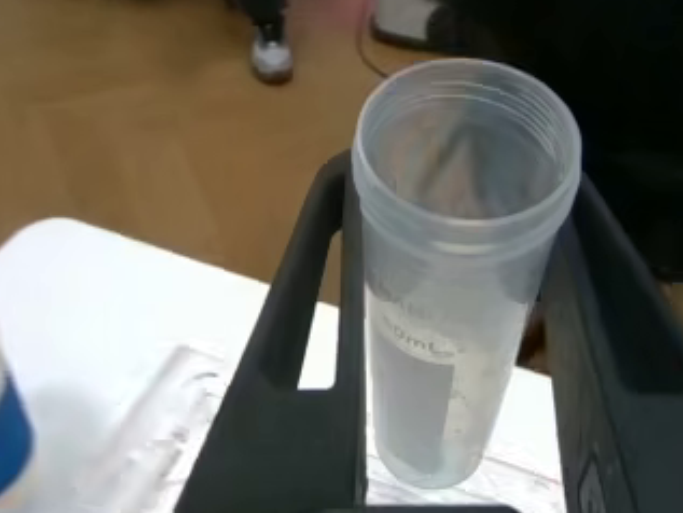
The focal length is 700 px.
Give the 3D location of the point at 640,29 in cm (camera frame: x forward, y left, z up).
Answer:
(54.9, -24.8, 18.8)

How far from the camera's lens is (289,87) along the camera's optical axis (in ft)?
6.068

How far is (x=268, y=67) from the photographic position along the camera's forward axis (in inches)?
72.14

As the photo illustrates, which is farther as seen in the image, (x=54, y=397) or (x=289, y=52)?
(x=289, y=52)

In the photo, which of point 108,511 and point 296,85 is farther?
point 296,85

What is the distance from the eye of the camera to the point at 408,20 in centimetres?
191.4

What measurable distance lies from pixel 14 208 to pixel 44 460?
4.358 ft

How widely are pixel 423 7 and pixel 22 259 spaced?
1.614m

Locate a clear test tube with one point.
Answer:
(449, 270)

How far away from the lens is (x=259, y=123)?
1.740 metres

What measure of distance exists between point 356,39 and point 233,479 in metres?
2.029

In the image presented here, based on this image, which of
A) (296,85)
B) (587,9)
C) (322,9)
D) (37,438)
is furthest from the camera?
(322,9)

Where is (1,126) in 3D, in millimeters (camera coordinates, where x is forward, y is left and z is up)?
(1763, 846, 327)

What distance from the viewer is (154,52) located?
6.489 ft

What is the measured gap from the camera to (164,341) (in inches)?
16.51

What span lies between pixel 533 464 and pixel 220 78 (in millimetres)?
1681

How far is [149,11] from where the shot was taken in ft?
6.999

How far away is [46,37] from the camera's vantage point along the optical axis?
2043 mm
